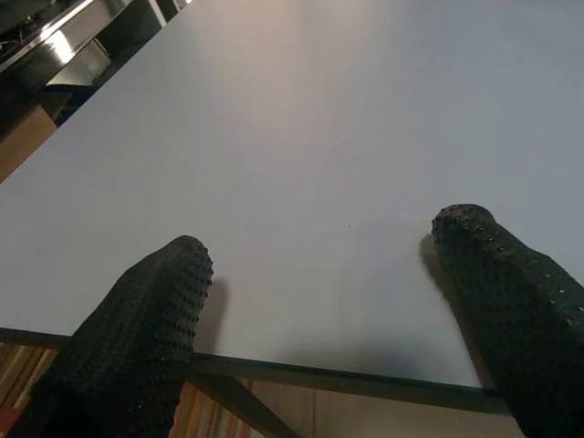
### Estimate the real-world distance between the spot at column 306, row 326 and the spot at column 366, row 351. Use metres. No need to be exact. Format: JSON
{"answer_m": 0.02}

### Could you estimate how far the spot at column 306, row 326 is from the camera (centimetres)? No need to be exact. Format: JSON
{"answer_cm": 10}

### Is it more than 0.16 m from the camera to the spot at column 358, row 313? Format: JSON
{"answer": false}

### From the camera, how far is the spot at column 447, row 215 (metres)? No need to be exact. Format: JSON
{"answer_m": 0.09}

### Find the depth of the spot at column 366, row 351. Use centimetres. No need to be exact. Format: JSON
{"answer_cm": 9}

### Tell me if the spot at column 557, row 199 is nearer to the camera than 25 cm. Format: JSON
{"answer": true}

